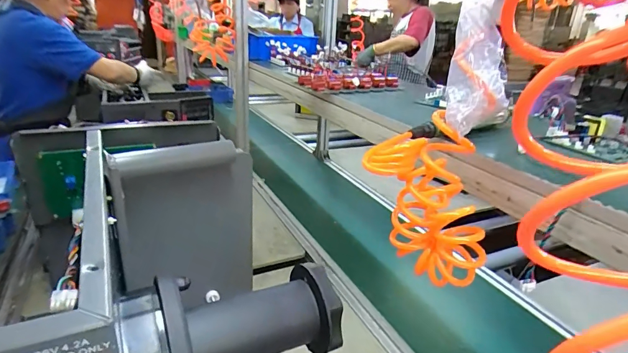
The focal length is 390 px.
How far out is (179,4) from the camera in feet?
8.157

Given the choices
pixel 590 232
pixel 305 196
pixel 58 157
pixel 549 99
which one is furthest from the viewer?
pixel 305 196

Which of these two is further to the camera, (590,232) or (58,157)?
(58,157)

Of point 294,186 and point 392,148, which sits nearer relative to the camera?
point 392,148

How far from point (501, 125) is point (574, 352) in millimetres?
518

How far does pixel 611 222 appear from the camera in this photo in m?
0.386

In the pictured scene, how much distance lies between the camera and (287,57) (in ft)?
4.023

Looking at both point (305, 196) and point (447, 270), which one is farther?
point (305, 196)

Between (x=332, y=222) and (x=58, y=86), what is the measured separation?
43.68 inches

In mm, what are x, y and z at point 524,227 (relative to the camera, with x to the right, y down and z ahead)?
(115, 28, 215)

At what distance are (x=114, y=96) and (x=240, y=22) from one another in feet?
2.226

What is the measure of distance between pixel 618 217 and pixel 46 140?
617 millimetres

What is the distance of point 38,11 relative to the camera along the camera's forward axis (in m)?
1.388

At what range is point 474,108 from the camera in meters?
0.404

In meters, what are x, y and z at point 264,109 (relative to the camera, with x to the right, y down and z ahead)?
(-0.330, -0.446, 2.610)

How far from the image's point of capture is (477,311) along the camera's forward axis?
0.923 m

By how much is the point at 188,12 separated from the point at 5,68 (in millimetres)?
1270

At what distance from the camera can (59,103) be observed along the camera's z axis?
1.415 meters

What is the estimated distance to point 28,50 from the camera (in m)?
1.383

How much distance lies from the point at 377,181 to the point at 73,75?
1.153 metres

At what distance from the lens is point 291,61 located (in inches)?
48.20

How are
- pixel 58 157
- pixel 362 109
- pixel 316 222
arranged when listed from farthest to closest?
pixel 316 222
pixel 362 109
pixel 58 157

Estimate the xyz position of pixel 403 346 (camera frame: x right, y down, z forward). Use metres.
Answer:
(0.166, 0.317, 0.729)
